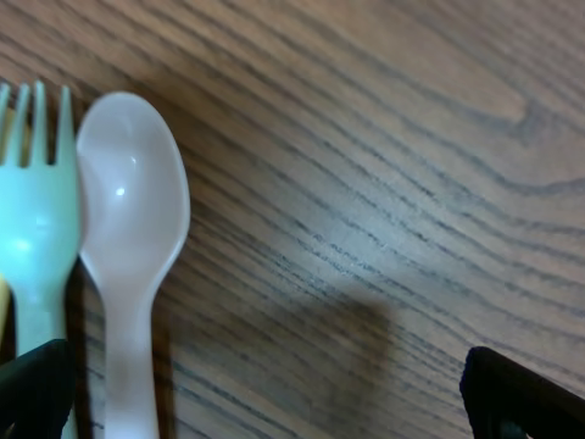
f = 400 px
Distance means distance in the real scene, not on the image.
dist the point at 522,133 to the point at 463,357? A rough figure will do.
Approximately 74 mm.
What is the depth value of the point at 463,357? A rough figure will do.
Somewhere near 129 mm.
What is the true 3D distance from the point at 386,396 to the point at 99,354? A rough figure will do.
Roughly 90 mm.
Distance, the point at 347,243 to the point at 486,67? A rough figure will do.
approx 71 mm
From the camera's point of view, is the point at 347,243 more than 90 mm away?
Yes
